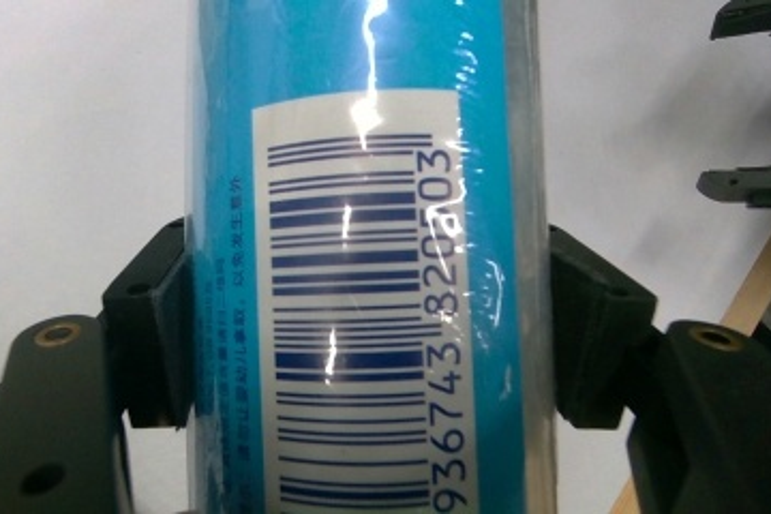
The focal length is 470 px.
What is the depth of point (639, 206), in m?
0.26
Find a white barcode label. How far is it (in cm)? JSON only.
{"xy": [360, 193], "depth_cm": 6.5}
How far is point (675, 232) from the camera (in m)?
0.26
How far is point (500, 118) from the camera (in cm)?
7.0
